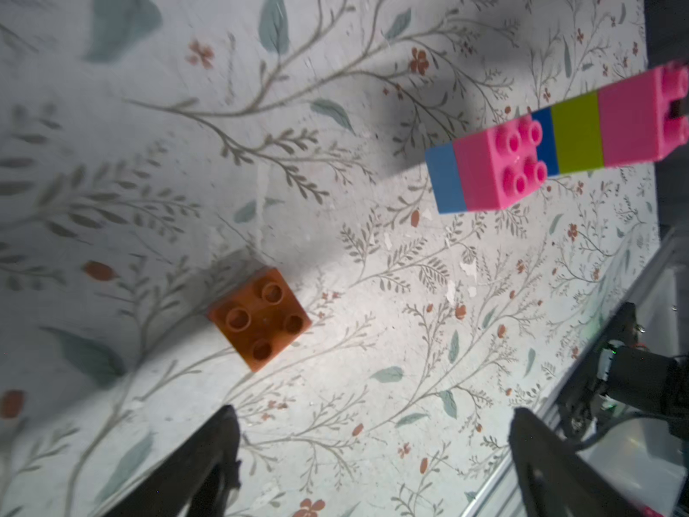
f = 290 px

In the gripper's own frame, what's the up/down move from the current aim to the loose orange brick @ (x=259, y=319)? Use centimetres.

Just 0.9 cm up.

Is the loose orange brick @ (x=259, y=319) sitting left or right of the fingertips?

left

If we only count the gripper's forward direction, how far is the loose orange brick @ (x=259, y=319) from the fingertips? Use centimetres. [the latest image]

I'd say 3.9 cm.

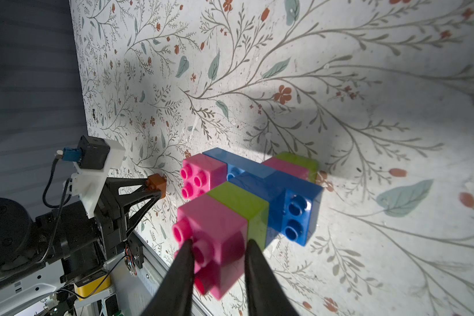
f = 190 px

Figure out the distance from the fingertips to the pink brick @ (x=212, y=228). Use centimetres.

About 1.7 cm.

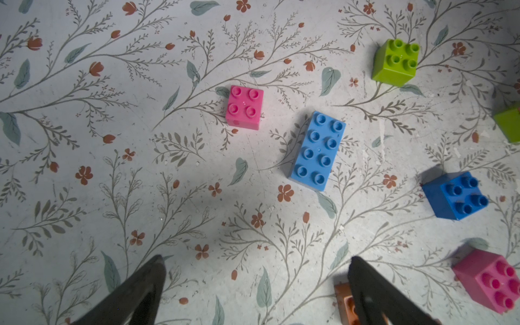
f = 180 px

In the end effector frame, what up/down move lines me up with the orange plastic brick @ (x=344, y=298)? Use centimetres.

It's 7.3 cm down.

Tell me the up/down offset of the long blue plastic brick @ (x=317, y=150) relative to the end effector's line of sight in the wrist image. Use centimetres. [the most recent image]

Approximately 2.3 cm up.

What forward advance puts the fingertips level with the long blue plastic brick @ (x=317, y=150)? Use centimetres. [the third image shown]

I'd say 8.8 cm.

